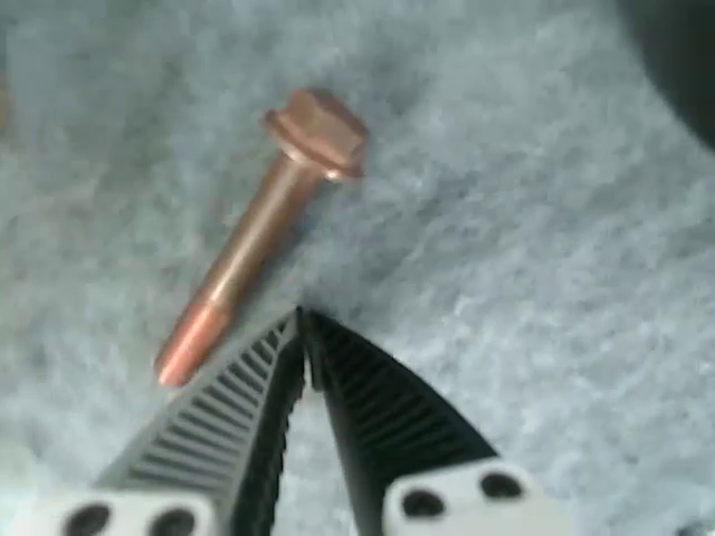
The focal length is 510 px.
Which is nearer in depth, point (401, 430) or point (283, 343)? Reply in plain English. Answer: Should be point (401, 430).
Range to point (235, 470) in cm? Reply in plain English. Answer: Its depth is about 8.1 centimeters.
Which of point (542, 513) and point (412, 35) is at the front, depth-wise? Reply in plain English. Answer: Point (542, 513), I think.
What depth does the camera see point (216, 491) at in cm? Reply in plain English. Answer: 7.8 centimeters or so.
Estimate how far point (146, 513) lies from point (216, 491) in the physical scene. [cm] Reply in plain English. Answer: About 1.1 centimeters, straight-line.
What depth would a depth sensor at the camera report for point (146, 513) in cm? Reply in plain English. Answer: Close to 7.0 centimeters.
